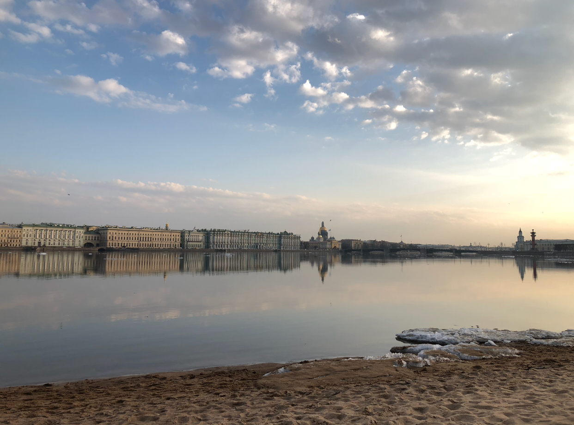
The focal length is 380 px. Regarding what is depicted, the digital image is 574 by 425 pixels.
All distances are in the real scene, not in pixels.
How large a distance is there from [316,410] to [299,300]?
17.9 meters

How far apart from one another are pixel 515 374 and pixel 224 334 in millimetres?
10030

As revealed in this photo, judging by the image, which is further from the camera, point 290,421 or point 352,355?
point 352,355

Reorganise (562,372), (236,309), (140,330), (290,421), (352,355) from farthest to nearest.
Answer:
(236,309), (140,330), (352,355), (562,372), (290,421)

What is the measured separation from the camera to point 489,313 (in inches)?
834

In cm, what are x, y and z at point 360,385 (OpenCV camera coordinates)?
(160, 376, 820)

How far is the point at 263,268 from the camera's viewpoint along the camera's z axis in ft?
187

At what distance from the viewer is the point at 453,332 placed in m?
14.8

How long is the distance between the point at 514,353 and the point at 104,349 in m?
13.2

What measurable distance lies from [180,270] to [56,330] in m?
35.0

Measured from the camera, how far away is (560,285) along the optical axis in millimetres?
37531

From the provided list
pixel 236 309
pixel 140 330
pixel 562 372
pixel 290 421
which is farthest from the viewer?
pixel 236 309

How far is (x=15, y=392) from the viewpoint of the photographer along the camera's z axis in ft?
28.1

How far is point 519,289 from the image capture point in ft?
109

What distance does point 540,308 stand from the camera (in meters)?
23.4

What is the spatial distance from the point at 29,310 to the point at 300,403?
17.9 meters

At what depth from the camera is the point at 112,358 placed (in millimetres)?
11703

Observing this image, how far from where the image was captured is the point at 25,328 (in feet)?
49.8

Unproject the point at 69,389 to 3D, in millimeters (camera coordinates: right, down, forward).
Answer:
(-5077, 4130, 8820)

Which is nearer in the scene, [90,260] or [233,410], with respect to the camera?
[233,410]

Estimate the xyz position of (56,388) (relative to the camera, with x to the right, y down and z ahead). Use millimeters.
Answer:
(-5435, 4159, 8930)

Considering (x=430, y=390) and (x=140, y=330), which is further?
(x=140, y=330)

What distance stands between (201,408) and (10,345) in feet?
31.8
